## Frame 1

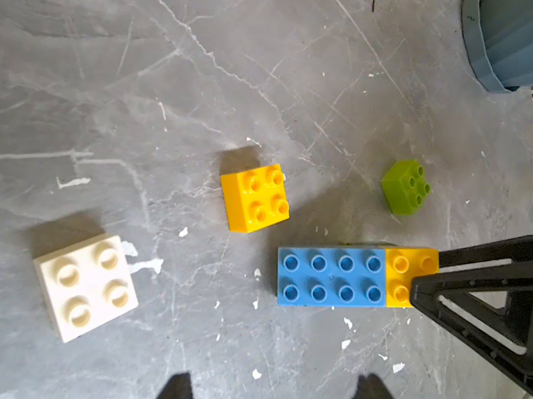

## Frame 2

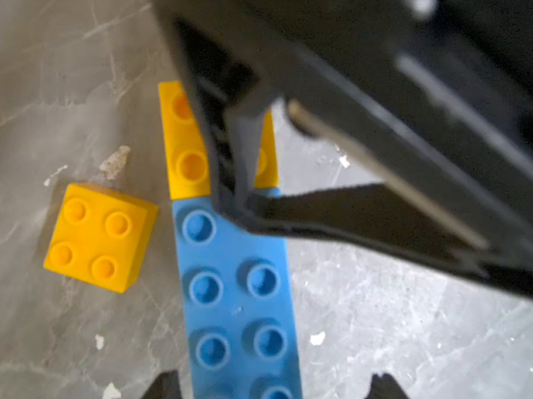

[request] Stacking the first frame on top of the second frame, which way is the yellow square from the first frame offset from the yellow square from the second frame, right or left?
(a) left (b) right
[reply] b
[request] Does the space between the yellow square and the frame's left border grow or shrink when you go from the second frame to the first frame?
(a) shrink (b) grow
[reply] b
